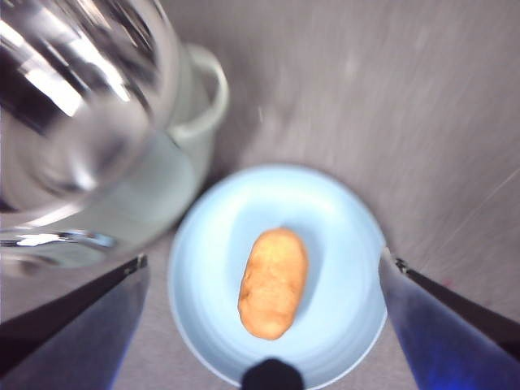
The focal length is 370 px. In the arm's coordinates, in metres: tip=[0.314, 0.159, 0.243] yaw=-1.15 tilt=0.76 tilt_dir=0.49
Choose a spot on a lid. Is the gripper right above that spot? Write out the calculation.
Lid: at (73, 114)
Spot straight below the gripper: (277, 307)
Offset right in the image ≈ -0.224 m
Offset up in the image ≈ 0.203 m
Image right, in the arm's axes = (cos(yaw), sin(yaw)) = (cos(-1.15), sin(-1.15)) = (0.408, -0.913)
Image up, in the arm's axes = (-sin(yaw), cos(yaw)) = (0.913, 0.408)
Move = offset right * image right + offset up * image up = -0.224 * (0.408, -0.913) + 0.203 * (0.913, 0.408) = (0.094, 0.287) m
Target = tip + move = (0.314, 0.159) + (0.094, 0.287) = (0.408, 0.446) m
Length of the move = sqrt(0.094^2 + 0.287^2) = 0.302 m
Lined up (within 0.02 m)? 0.302 >= 0.02, so no
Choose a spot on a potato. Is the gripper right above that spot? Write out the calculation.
Potato: at (273, 281)
Spot straight below the gripper: (277, 307)
Offset right in the image ≈ -0.003 m
Offset up in the image ≈ 0.020 m
Image right, in the arm's axes = (cos(yaw), sin(yaw)) = (cos(-1.15), sin(-1.15)) = (0.408, -0.913)
Image up, in the arm's axes = (-sin(yaw), cos(yaw)) = (0.913, 0.408)
Move = offset right * image right + offset up * image up = -0.003 * (0.408, -0.913) + 0.020 * (0.913, 0.408) = (0.017, 0.011) m
Target = tip + move = (0.314, 0.159) + (0.017, 0.011) = (0.331, 0.170) m
Length of the move = sqrt(0.017^2 + 0.011^2) = 0.02025 m
Lined up (within 0.02 m)? 0.02025 >= 0.02, so no
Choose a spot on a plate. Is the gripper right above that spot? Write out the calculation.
Plate: at (348, 244)
Spot straight below the gripper: (277, 307)
Offset right in the image ≈ 0.068 m
Offset up in the image ≈ 0.064 m
Image right, in the arm's axes = (cos(yaw), sin(yaw)) = (cos(-1.15), sin(-1.15)) = (0.408, -0.913)
Image up, in the arm's axes = (-sin(yaw), cos(yaw)) = (0.913, 0.408)
Move = offset right * image right + offset up * image up = 0.068 * (0.408, -0.913) + 0.064 * (0.913, 0.408) = (0.086, -0.036) m
Target = tip + move = (0.314, 0.159) + (0.086, -0.036) = (0.400, 0.123) m
Length of the move = sqrt(0.086^2 + (-0.036)^2) = 0.093 m
Lined up (within 0.02 m)? 0.093 >= 0.02, so no
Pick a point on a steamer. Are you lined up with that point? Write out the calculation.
Steamer: at (162, 187)
Spot straight below the gripper: (277, 307)
Offset right in the image ≈ -0.093 m
Offset up in the image ≈ 0.091 m
Image right, in the arm's axes = (cos(yaw), sin(yaw)) = (cos(-1.15), sin(-1.15)) = (0.408, -0.913)
Image up, in the arm's axes = (-sin(yaw), cos(yaw)) = (0.913, 0.408)
Move = offset right * image right + offset up * image up = -0.093 * (0.408, -0.913) + 0.091 * (0.913, 0.408) = (0.045, 0.122) m
Target = tip + move = (0.314, 0.159) + (0.045, 0.122) = (0.359, 0.281) m
Length of the move = sqrt(0.045^2 + 0.122^2) = 0.130 m
Lined up (within 0.02 m)? 0.130 >= 0.02, so no
